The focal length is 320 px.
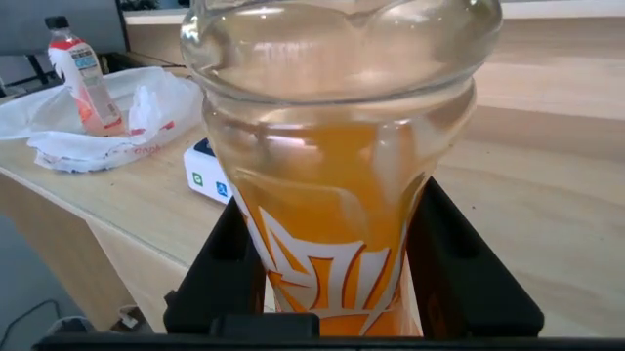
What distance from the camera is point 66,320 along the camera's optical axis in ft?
4.570

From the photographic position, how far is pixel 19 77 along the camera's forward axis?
112.3 cm

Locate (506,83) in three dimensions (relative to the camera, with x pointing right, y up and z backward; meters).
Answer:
(0.323, 0.149, -0.525)

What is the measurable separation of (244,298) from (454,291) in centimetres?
4.7

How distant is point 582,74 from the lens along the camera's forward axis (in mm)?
469

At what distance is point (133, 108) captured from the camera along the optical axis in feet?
1.918

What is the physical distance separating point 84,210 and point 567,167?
2.046 ft

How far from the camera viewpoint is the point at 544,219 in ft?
1.093

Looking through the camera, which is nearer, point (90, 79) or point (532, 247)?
point (532, 247)

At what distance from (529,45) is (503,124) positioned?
12.2 centimetres

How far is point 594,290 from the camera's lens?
0.861ft

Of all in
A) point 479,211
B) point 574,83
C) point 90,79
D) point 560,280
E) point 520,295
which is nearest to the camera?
point 520,295

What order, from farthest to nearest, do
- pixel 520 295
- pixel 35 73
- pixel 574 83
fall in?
pixel 35 73
pixel 574 83
pixel 520 295

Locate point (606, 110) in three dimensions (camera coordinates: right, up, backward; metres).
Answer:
(0.442, 0.094, -0.475)

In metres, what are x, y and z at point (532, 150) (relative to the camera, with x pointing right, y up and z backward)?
(0.312, 0.033, -0.447)

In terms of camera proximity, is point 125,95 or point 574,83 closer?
point 574,83

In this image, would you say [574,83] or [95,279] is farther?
[95,279]

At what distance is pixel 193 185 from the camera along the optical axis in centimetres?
41.5

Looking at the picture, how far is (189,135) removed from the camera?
1.967 ft

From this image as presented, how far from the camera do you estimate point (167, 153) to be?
0.545 m

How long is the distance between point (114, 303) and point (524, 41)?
1.629 m

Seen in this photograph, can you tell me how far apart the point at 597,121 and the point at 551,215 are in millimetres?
270

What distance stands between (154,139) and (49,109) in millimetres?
290
